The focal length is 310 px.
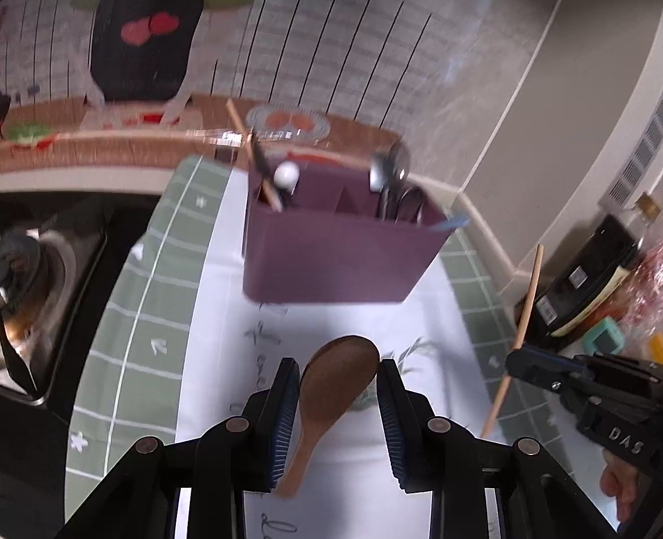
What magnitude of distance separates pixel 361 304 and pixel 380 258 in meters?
0.07

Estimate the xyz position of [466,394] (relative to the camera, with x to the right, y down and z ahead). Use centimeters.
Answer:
(13.9, 12.7, 27.4)

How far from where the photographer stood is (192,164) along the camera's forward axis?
0.37m

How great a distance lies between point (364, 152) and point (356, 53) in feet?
0.51

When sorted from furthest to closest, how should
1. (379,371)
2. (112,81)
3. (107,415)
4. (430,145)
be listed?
(430,145), (112,81), (107,415), (379,371)

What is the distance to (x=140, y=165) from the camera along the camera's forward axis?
376mm

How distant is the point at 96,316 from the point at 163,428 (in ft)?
0.40

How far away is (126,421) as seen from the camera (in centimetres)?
16.2

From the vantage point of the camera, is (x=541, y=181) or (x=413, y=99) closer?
(x=541, y=181)

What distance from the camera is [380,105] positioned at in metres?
0.38

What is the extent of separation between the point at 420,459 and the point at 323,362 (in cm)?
6.1

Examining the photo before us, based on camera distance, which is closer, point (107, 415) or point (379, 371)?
point (379, 371)

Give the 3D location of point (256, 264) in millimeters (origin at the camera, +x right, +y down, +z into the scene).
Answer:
(-62, -4, 247)

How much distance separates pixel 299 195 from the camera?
0.29 m

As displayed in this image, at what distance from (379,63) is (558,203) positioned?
11.51 inches

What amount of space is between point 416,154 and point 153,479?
19.39 inches

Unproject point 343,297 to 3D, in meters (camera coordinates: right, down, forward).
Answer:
(0.012, 0.028, 0.303)

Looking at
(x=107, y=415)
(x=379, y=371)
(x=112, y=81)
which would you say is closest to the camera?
(x=379, y=371)

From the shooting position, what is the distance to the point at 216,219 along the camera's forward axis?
33.9cm

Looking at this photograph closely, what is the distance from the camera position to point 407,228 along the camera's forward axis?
0.825ft

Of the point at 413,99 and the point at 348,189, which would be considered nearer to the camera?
the point at 348,189

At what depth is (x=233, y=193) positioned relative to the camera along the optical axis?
38.1cm

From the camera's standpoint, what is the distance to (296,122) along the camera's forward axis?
0.39m
